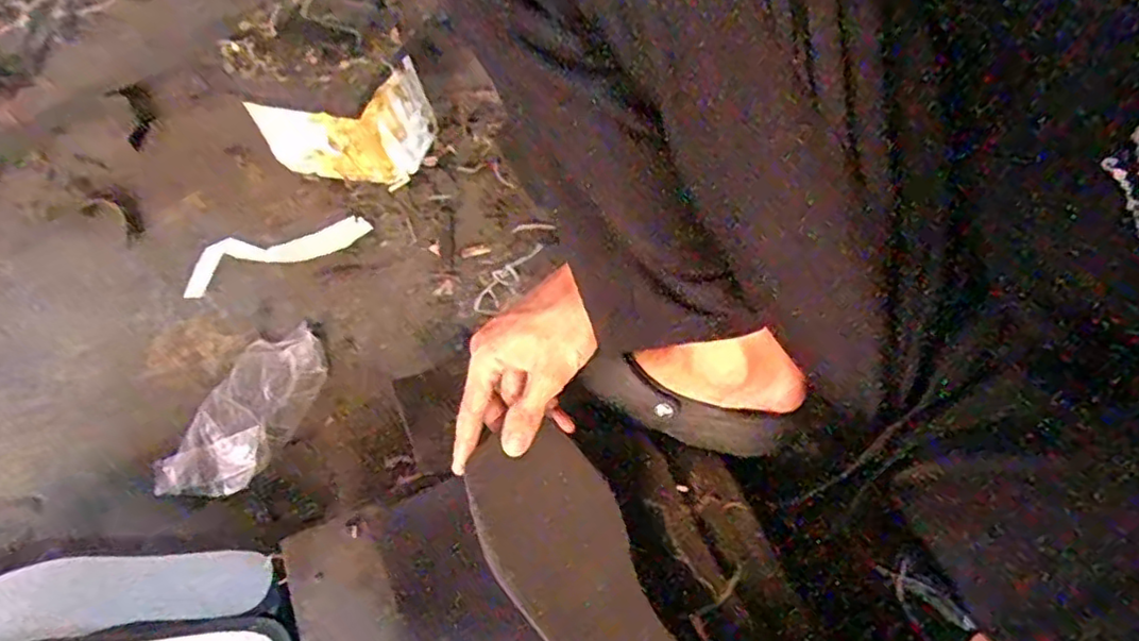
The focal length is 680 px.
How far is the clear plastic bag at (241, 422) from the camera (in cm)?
65.1
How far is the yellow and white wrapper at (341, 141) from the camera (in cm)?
75.0
